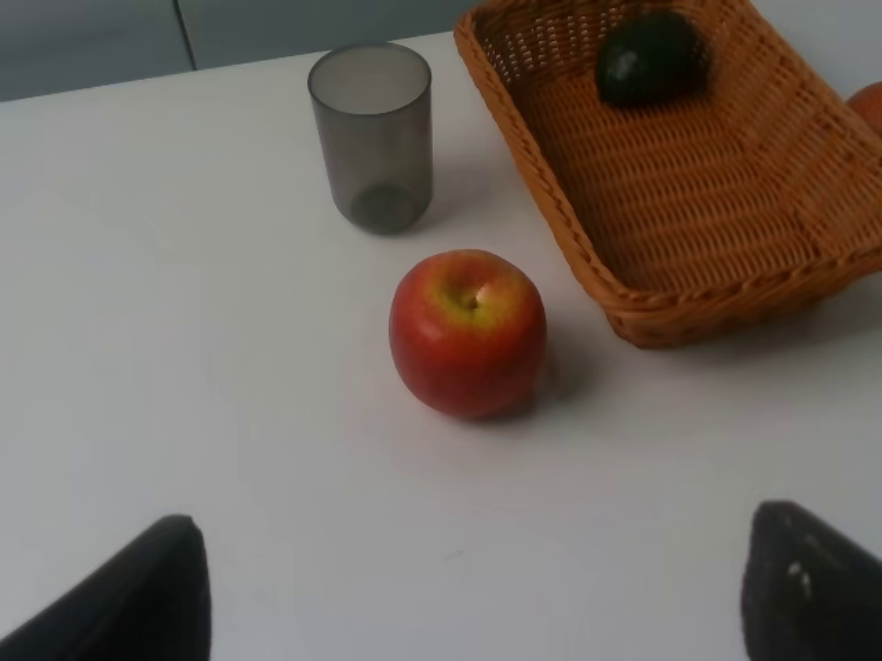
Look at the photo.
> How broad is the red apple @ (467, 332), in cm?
Close to 7.4 centimeters.
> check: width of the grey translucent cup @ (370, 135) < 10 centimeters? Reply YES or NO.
YES
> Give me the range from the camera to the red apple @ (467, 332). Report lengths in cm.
Estimated at 37.6 centimeters.
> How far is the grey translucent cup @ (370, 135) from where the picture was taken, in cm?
The camera is 44.3 centimeters from the grey translucent cup @ (370, 135).
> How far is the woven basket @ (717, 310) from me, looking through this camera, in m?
Looks like 0.391 meters.
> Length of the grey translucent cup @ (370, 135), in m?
I'd say 0.106 meters.
